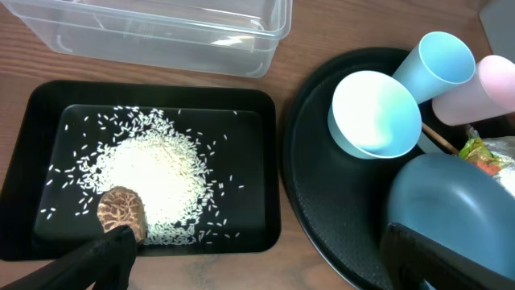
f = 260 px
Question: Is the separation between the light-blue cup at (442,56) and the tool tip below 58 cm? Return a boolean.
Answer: True

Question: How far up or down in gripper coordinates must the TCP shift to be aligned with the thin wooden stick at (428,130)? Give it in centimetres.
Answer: Down 7.4 cm.

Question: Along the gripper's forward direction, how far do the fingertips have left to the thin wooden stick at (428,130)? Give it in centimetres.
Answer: 27.8 cm.

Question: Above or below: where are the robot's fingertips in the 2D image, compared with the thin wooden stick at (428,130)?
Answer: Below.

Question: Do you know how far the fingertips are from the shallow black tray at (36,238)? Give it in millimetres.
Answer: 298 mm.

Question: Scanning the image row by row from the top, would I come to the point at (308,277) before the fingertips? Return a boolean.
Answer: False.

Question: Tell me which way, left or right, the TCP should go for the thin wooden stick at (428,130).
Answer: Right.

